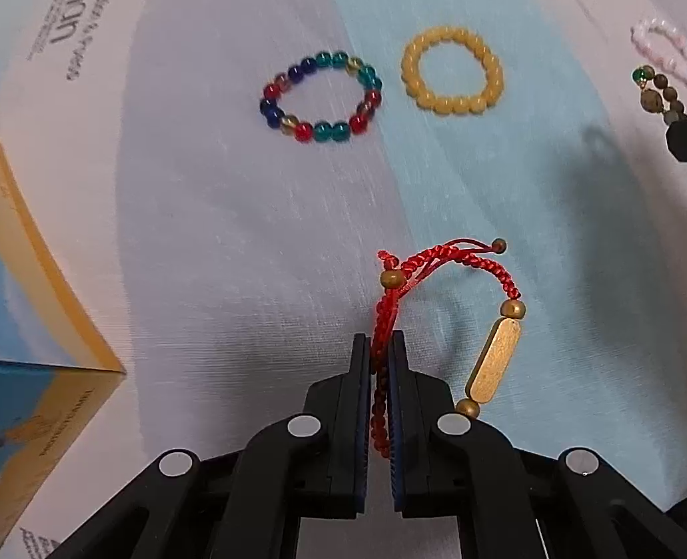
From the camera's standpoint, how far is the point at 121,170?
203 mm

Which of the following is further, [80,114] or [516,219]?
[80,114]

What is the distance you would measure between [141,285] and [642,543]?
0.692 feet

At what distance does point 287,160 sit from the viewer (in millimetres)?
200

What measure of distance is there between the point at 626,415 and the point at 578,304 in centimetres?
6.9

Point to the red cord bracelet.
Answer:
(450, 310)

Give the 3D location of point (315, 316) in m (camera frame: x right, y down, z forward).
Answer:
(-0.013, 0.017, 0.183)

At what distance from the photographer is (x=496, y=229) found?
7.51 inches

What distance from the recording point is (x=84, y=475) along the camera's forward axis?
0.168m

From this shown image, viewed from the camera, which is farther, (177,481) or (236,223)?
(236,223)

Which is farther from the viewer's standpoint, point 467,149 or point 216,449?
point 467,149

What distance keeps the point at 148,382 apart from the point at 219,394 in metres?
0.038

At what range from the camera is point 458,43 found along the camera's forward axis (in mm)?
216

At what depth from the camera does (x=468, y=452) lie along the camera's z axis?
66mm

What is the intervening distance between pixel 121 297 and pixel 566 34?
0.324 metres

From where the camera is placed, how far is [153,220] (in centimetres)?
19.5

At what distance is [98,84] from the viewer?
0.724 feet

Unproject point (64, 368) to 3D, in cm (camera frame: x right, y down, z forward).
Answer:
(-10.9, 3.6, 13.1)
